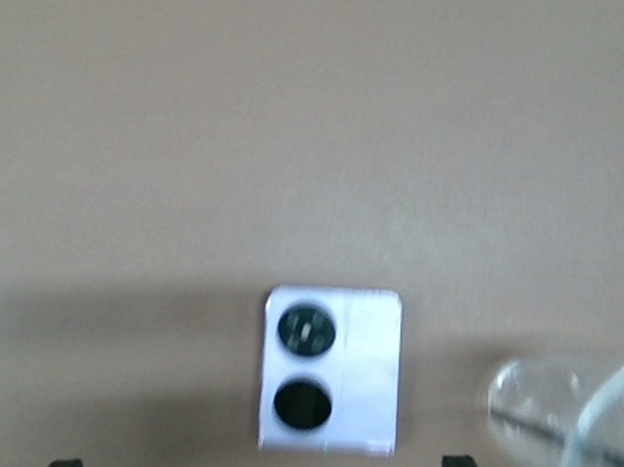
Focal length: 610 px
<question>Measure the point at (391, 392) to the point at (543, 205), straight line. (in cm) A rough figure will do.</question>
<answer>Estimated: 14 cm.</answer>
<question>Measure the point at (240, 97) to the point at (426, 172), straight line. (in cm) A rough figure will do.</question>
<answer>Estimated: 12 cm.</answer>
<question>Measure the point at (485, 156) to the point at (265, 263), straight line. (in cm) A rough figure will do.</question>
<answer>Estimated: 14 cm.</answer>
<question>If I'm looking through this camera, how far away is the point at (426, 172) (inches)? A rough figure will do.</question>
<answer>The point at (426, 172) sits about 14 in away.</answer>
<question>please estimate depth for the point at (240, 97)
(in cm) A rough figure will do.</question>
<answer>35 cm, roughly.</answer>
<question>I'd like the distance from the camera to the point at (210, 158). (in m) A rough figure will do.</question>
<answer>I'd say 0.35 m.</answer>
